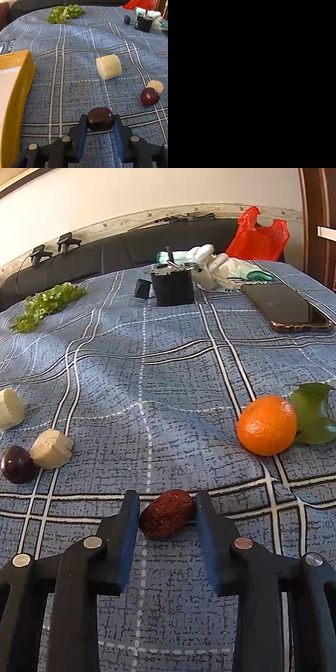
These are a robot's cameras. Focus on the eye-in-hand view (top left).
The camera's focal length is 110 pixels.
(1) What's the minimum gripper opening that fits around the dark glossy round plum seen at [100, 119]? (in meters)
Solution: 0.028 m
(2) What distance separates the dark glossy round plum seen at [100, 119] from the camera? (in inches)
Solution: 4.2 in
